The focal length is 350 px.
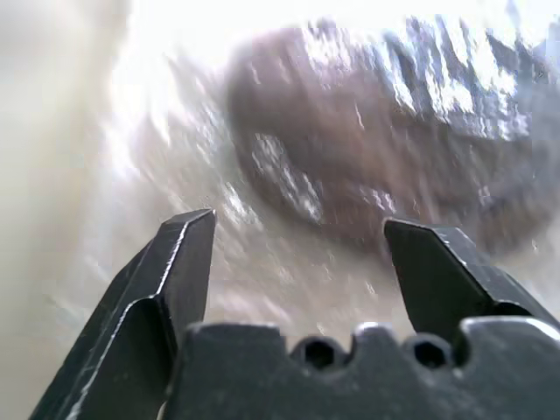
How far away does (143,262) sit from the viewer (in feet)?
0.224

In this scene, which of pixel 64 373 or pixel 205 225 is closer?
pixel 64 373

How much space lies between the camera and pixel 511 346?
5.0 centimetres

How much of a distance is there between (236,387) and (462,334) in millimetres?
36

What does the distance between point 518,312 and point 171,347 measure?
6.3cm

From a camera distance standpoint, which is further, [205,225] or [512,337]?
[205,225]

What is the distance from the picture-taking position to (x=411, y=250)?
0.291 feet

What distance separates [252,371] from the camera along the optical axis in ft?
0.154

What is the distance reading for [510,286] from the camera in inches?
2.50

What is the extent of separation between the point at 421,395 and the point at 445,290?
35 millimetres

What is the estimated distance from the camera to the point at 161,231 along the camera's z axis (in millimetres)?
77

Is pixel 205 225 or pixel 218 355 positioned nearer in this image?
pixel 218 355

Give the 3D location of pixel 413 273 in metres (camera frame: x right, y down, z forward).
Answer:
(0.035, 0.016, 0.088)

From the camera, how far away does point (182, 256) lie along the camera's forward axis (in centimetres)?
7.1

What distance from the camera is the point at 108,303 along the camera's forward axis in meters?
0.061

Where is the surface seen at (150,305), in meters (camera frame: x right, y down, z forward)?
(-0.022, 0.017, 0.061)

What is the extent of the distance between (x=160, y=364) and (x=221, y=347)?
0.022 m
